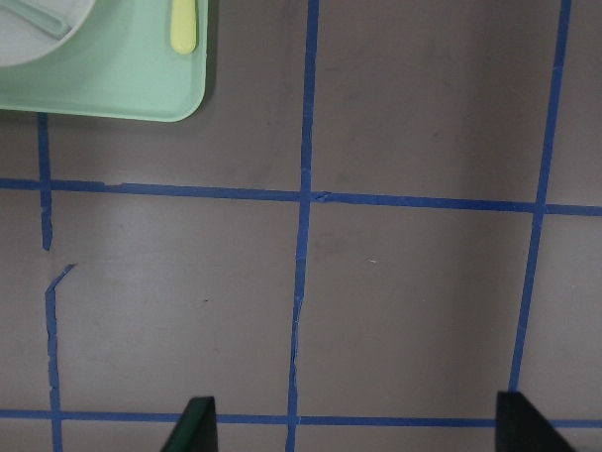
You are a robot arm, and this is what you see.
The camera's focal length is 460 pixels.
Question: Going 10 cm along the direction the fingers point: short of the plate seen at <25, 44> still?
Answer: yes

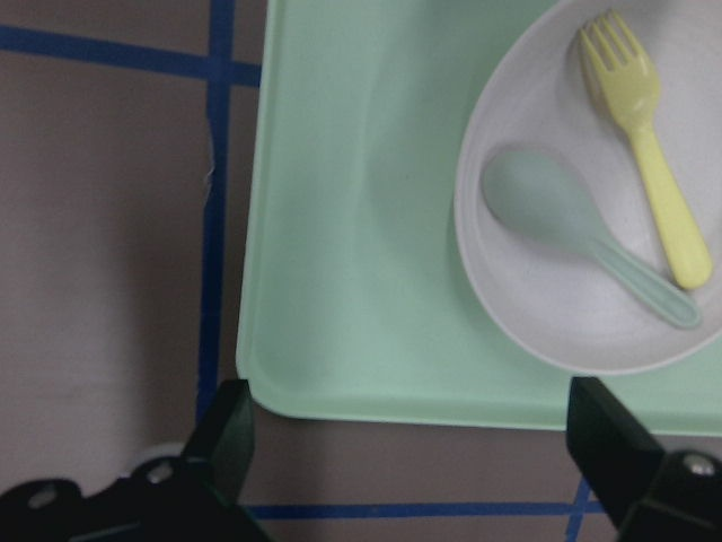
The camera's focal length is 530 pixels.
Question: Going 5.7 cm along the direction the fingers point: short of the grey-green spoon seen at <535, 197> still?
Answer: yes

